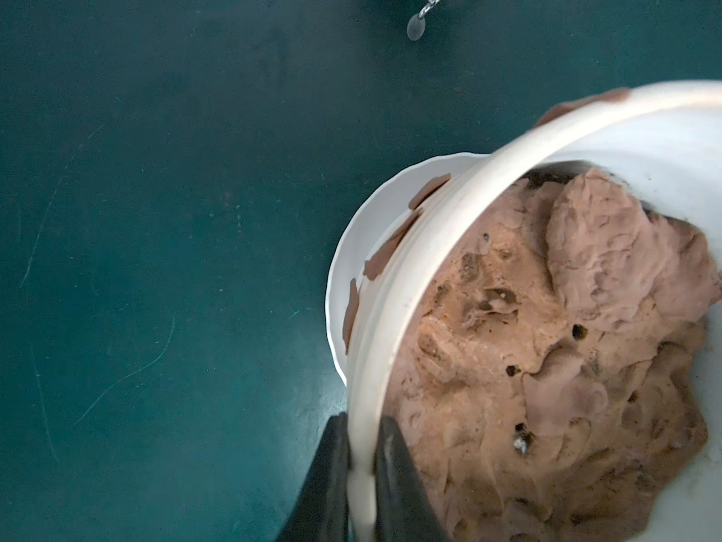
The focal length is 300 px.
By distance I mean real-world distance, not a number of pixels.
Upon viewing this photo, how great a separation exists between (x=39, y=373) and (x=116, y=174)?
154 mm

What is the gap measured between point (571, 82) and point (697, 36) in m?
0.116

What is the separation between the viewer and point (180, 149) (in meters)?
0.228

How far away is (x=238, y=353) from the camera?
9.60 inches

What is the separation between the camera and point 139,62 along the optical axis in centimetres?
22.1

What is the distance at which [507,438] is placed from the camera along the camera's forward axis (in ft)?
0.427

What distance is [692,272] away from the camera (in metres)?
0.129

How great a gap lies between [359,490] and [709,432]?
190mm

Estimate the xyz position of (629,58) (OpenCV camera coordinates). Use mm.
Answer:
(220, -163, 241)

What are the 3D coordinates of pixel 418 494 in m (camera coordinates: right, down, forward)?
(0.012, 0.043, 0.063)

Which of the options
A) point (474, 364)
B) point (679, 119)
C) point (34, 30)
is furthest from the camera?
point (34, 30)

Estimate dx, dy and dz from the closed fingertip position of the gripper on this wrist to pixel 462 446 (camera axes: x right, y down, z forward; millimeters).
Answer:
(40, 19, 29)

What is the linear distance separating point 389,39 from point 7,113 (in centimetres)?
28.2

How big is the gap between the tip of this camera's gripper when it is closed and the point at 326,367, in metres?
0.157

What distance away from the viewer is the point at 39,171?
224 millimetres

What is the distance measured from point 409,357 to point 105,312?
0.243 m

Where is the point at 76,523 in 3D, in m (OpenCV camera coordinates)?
(-0.229, 0.190, 0.251)

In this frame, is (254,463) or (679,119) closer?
(679,119)

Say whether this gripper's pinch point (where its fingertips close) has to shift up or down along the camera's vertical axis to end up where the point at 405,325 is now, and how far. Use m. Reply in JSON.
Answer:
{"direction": "up", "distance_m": 0.037}

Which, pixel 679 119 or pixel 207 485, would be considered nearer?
pixel 679 119

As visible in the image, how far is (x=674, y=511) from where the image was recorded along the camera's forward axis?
0.145 metres

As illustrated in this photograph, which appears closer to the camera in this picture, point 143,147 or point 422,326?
point 422,326

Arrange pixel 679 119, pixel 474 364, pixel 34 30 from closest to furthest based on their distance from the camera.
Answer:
1. pixel 679 119
2. pixel 474 364
3. pixel 34 30

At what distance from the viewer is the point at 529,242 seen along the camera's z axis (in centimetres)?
12.3

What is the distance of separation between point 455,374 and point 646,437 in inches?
4.13

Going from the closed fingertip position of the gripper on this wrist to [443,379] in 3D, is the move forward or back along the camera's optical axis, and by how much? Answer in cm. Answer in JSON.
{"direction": "forward", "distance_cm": 2.6}

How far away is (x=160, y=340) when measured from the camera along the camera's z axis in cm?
23.9
